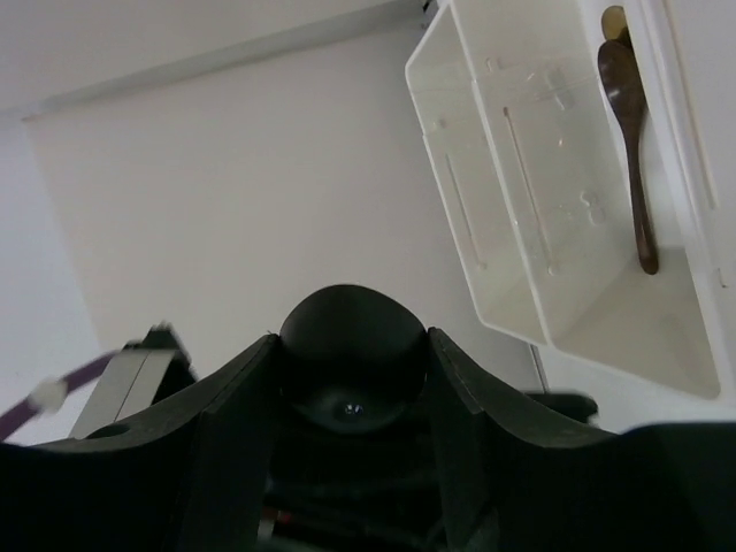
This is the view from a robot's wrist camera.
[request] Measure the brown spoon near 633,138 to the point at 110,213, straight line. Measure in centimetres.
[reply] 60.0 centimetres
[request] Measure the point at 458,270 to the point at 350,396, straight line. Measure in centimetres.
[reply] 58.9 centimetres
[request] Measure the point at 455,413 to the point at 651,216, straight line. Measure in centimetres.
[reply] 29.3 centimetres
